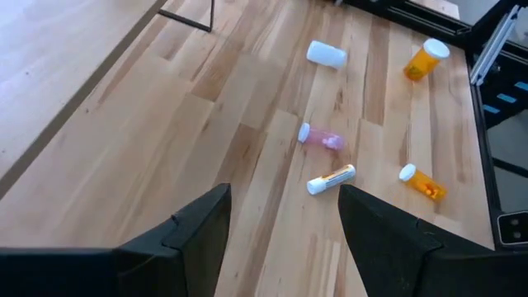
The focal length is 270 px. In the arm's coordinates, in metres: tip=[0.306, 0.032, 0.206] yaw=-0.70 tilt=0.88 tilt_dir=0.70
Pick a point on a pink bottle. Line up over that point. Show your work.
Pink bottle: pixel (312, 135)
Going straight down, the gripper lands at: (236, 264)
Error right in the image ≈ 0.102 m
Error up in the image ≈ 0.176 m
Image right, in the arm's axes = (cos(yaw), sin(yaw)) = (cos(-0.70), sin(-0.70)) = (0.765, -0.644)
Image up, in the arm's axes = (-sin(yaw), cos(yaw)) = (0.644, 0.765)
Move = error right · image right + error up · image up = 0.102 · (0.765, -0.644) + 0.176 · (0.644, 0.765) = (0.191, 0.069) m
Target = tip + move = (0.306, 0.032) + (0.191, 0.069) = (0.497, 0.101) m
Distance to move = √(0.191² + 0.069²) = 0.203 m
Lined up before moving (within 0.02 m)? 0.203 ≥ 0.02, so no
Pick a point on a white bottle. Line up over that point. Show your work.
White bottle: pixel (323, 54)
Going straight down, the gripper lands at: (236, 264)
Error right in the image ≈ 0.132 m
Error up in the image ≈ 0.336 m
Image right, in the arm's axes = (cos(yaw), sin(yaw)) = (cos(-0.70), sin(-0.70)) = (0.765, -0.644)
Image up, in the arm's axes = (-sin(yaw), cos(yaw)) = (0.644, 0.765)
Move = error right · image right + error up · image up = 0.132 · (0.765, -0.644) + 0.336 · (0.644, 0.765) = (0.317, 0.172) m
Target = tip + move = (0.306, 0.032) + (0.317, 0.172) = (0.623, 0.204) m
Distance to move = √(0.317² + 0.172²) = 0.361 m
Lined up before moving (within 0.02 m)? 0.361 ≥ 0.02, so no
